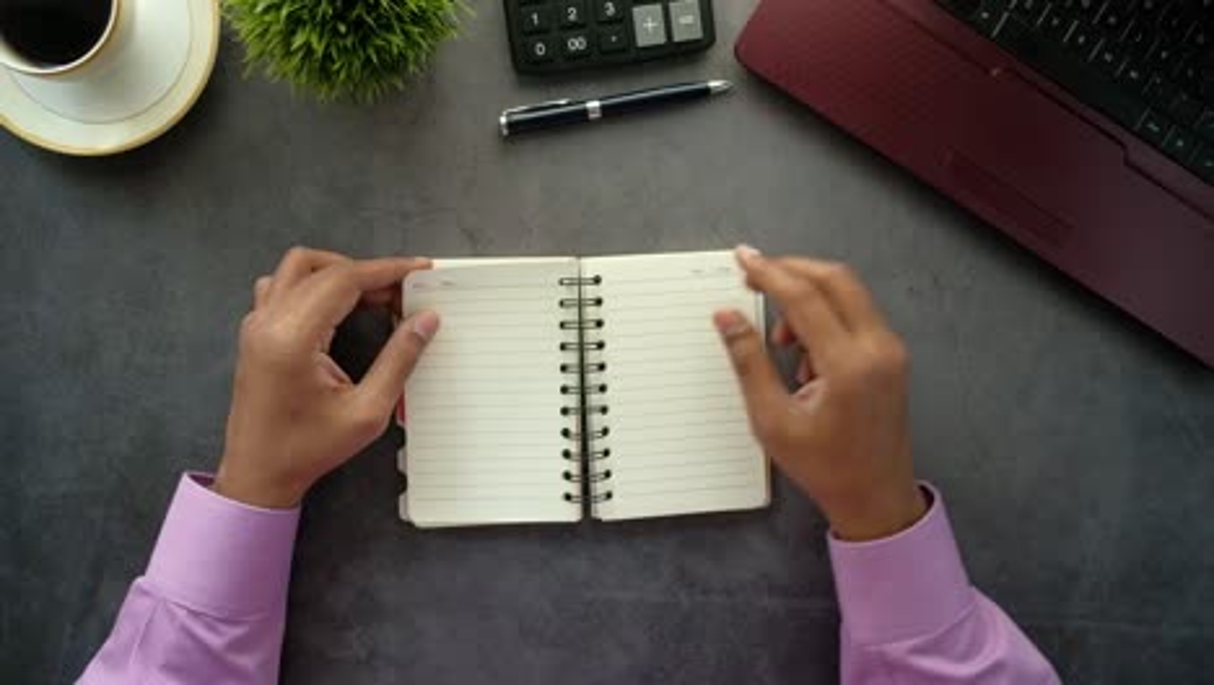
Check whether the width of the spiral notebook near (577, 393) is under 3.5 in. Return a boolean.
false

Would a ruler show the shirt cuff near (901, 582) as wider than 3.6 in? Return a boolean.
false

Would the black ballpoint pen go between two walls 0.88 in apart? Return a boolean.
true

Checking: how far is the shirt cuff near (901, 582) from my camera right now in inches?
approximately 32 in

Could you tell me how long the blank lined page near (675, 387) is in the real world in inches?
approximately 6 in

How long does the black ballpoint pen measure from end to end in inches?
approximately 5 in

